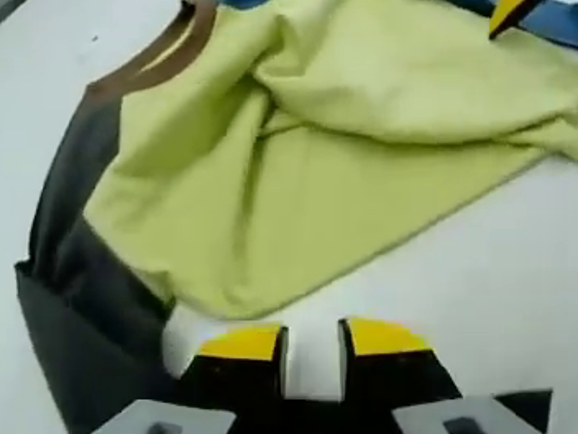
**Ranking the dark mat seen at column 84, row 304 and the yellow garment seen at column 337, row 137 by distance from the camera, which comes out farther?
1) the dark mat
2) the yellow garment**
2

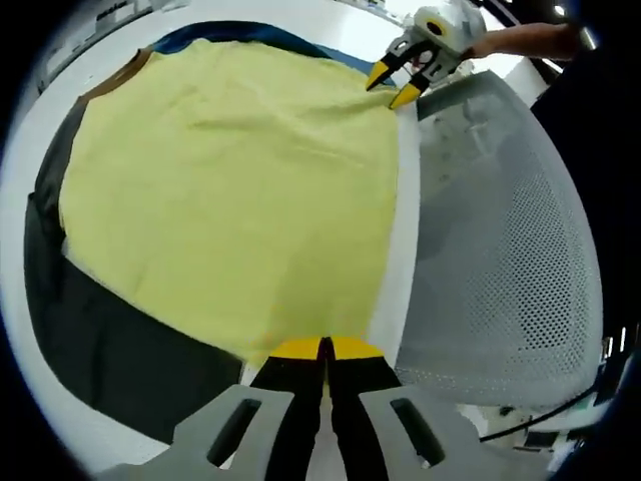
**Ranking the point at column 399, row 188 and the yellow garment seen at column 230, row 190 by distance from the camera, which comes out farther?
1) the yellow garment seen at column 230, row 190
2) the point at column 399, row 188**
2

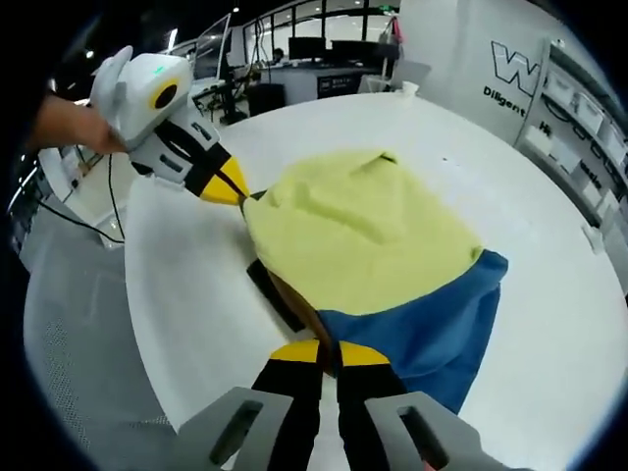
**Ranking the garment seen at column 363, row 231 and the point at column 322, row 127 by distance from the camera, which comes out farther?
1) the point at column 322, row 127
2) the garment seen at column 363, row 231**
1

